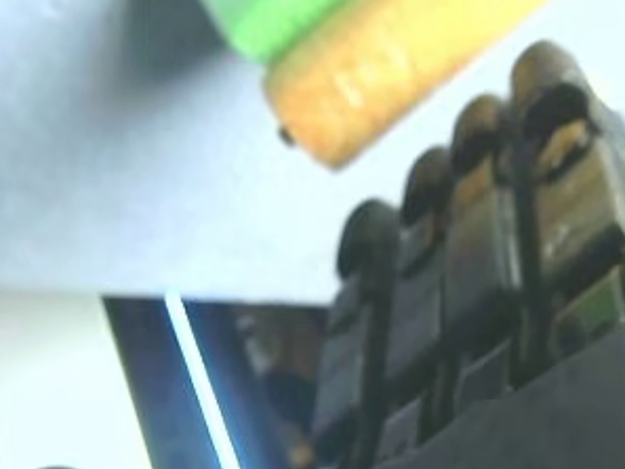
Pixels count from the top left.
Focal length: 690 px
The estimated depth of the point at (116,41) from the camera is 23 centimetres.
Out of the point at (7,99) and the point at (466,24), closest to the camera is the point at (466,24).
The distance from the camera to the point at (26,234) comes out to 28 centimetres.
